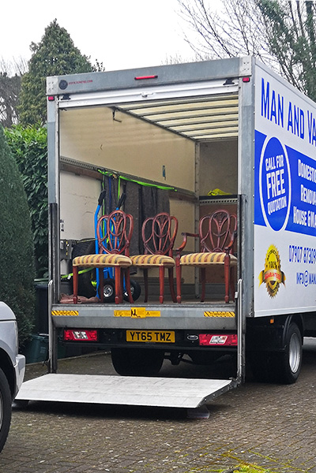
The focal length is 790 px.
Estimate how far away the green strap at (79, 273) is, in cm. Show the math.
Endpoints: (60, 278), (93, 268)
Actual size ≈ 36.3 cm
Size in pixels = √((93 - 60)² + (278 - 268)²) = 34 px
Depth = focal length × actual size / size in pixels = 790 × 36.3 / 34 = 843.4 cm
